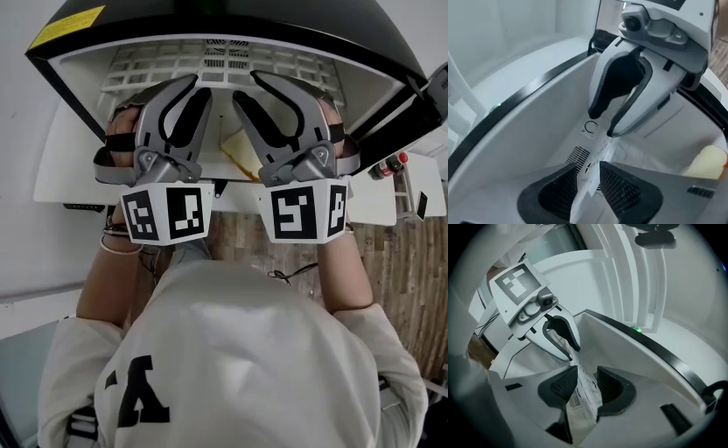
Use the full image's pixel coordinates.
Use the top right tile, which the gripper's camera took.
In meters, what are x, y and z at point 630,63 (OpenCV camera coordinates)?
(0.054, -0.061, 0.117)

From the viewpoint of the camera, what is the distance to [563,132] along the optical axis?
0.883ft

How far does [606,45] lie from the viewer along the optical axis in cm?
21.6

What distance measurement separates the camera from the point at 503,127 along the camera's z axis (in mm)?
91

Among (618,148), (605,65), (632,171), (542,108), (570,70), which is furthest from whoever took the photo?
(618,148)

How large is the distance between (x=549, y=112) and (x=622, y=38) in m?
0.151

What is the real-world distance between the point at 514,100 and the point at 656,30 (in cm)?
17.2

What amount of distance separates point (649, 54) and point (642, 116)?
0.063 m

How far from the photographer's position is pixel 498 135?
0.287ft

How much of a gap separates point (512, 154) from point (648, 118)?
0.562ft

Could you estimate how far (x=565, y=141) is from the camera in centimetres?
30.2

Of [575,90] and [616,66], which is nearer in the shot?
[616,66]

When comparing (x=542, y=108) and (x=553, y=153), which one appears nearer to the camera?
(x=542, y=108)

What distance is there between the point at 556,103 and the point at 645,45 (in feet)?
0.488

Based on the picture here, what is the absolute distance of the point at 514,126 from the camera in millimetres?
104

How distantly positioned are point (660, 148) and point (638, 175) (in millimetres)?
315

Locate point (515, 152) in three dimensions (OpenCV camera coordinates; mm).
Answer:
(-102, 59, 121)

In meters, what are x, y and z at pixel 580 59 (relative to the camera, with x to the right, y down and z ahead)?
(-0.015, -0.106, 0.189)

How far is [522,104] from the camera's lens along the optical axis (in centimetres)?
10.9

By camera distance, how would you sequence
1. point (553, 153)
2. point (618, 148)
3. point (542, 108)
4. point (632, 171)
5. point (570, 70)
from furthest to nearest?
point (618, 148), point (553, 153), point (570, 70), point (542, 108), point (632, 171)

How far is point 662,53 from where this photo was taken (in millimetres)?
77

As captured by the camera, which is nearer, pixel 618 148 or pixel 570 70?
pixel 570 70

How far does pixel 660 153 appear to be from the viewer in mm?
300
